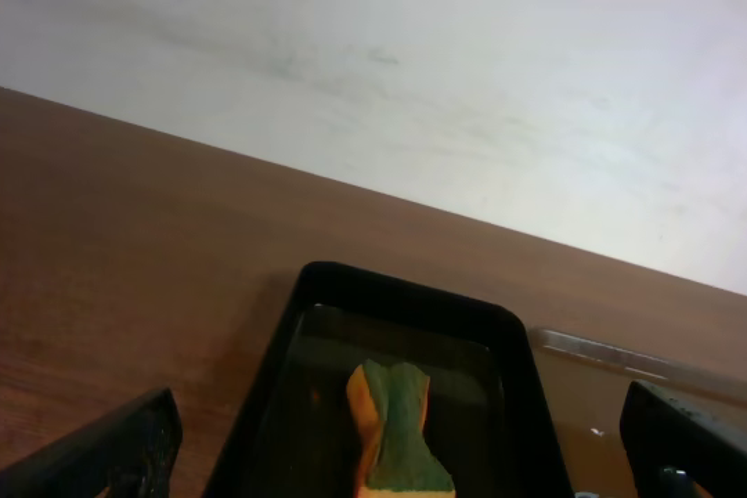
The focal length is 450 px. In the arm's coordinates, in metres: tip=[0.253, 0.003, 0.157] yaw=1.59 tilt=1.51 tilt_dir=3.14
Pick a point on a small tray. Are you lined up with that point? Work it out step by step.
Small tray: pixel (361, 316)
Spot straight below the gripper: below the image
Gap right in the image ≈ 0.011 m
Gap up in the image ≈ 0.239 m
Image right, in the arm's axes = (cos(yaw), sin(yaw)) = (cos(1.59), sin(1.59)) = (-0.019, 1.000)
Image up, in the arm's axes = (-sin(yaw), cos(yaw)) = (-1.000, -0.019)
Move = gap right · image right + gap up · image up = 0.011 · (-0.019, 1.000) + 0.239 · (-1.000, -0.019) = (-0.239, 0.006) m
Goal = tip + move = (0.253, 0.003) + (-0.239, 0.006) = (0.014, 0.009) m
Length of the move = √((-0.239)² + 0.006²) = 0.239 m
Lined up (within 0.02 m)? 0.239 ≥ 0.02, so no
